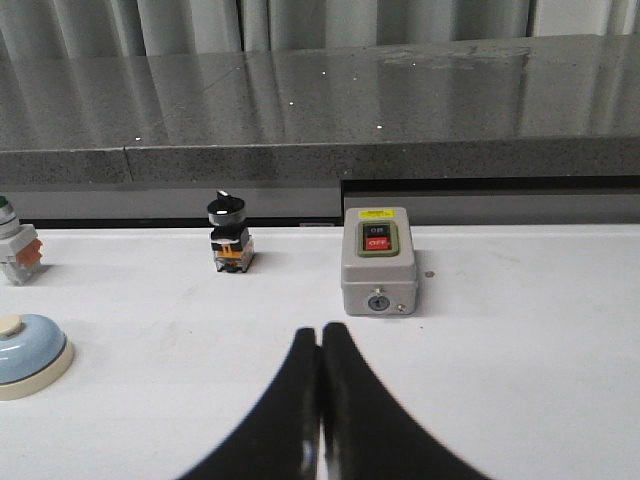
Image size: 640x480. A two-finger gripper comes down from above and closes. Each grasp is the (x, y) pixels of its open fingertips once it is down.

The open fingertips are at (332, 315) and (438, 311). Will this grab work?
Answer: No

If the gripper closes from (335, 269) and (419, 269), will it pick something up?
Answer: Yes

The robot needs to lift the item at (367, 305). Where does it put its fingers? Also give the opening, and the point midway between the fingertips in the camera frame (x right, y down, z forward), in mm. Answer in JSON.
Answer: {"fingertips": [[331, 262], [423, 261]], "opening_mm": 79, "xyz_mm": [51, 29, 422]}

